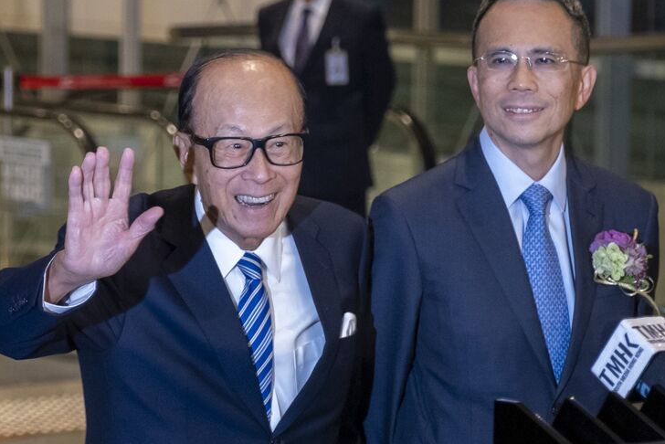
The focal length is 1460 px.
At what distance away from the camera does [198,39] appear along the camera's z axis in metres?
11.7

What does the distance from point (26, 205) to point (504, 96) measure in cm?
524

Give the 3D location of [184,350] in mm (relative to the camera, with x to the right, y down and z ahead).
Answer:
(-222, 193, 2205)

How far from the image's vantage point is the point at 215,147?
221 centimetres

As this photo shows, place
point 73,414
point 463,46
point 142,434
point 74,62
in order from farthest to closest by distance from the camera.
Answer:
point 74,62, point 463,46, point 73,414, point 142,434

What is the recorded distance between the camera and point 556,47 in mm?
2383

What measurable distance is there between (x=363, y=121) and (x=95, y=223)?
4.11 metres

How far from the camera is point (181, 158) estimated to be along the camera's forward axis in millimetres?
2341

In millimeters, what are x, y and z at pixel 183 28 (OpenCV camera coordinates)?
(-966, -1250, 9453)

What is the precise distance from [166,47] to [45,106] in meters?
4.36

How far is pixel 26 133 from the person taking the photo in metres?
7.25

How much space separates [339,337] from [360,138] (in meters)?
3.73

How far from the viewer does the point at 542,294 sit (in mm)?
2387

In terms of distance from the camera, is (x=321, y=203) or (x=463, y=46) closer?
(x=321, y=203)

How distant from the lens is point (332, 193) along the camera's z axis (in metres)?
5.91

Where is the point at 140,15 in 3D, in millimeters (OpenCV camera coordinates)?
(-1616, -1732, 12279)

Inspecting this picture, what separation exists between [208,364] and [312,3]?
13.3ft

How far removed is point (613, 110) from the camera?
313 inches

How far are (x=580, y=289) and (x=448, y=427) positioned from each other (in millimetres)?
308

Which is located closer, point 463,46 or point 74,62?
point 463,46

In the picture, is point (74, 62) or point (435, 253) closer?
point (435, 253)

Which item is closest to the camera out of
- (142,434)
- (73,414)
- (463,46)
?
(142,434)

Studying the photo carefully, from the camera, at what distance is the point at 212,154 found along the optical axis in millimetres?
2218
